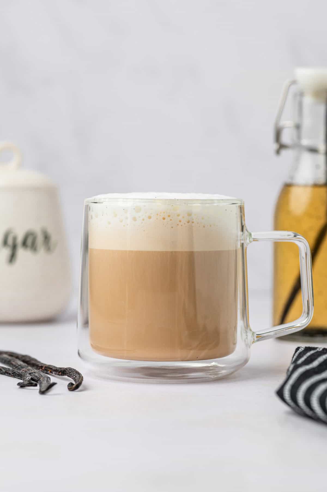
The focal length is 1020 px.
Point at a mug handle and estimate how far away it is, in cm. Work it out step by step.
Location: (304, 283)
Endpoints: (288, 230), (292, 332)
Span in the image = √((292 − 288)² + (332 − 230)²) = 102 px
Actual span ≈ 5.4 cm
Depth = focal length × actual span ÷ span in the image = 1020 × 5.4 ÷ 102 = 54.0 cm
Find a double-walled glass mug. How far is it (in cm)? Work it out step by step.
Location: (172, 287)
Endpoints: (79, 285), (311, 289)
Span in the image = √((311 − 79)² + (289 − 285)²) = 232 px
Actual span ≈ 11.7 cm
Depth = focal length × actual span ÷ span in the image = 1020 × 11.7 ÷ 232 = 51.4 cm
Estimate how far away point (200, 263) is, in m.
0.510
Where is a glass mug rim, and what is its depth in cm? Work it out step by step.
Location: (163, 200)
Endpoints: (85, 198), (243, 201)
Span in the image = √((243 − 85)² + (201 − 198)²) = 158 px
Actual span ≈ 8.0 cm
Depth = focal length × actual span ÷ span in the image = 1020 × 8.0 ÷ 158 = 51.6 cm
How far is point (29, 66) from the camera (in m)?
0.912
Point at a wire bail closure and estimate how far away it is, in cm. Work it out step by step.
Location: (290, 125)
Endpoints: (284, 82), (297, 146)
Span in the image = √((297 − 284)² + (146 − 82)²) = 65 px
Actual span ≈ 4.4 cm
Depth = focal length × actual span ÷ span in the image = 1020 × 4.4 ÷ 65 = 69.0 cm
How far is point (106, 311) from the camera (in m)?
0.522
